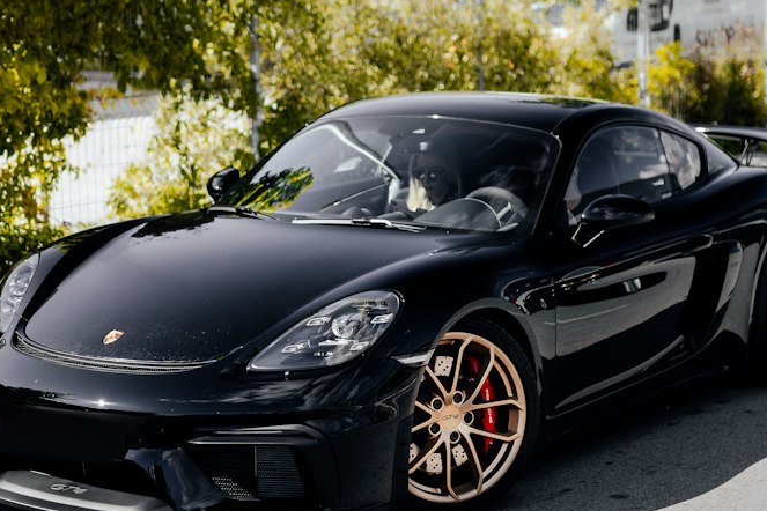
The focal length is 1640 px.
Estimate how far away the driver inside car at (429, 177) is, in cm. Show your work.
Opposite edges: (425, 140), (425, 212)
True size ≈ 26.9 cm
Size in the image = 212 - 140 = 72 px
Distance from the camera = focal length * true size / size in the image = 1640 * 26.9 / 72 = 612.7 cm
